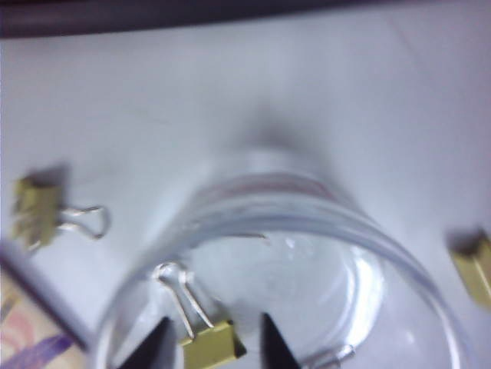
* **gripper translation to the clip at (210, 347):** 0 inches left, 2 inches down, 1 inch forward
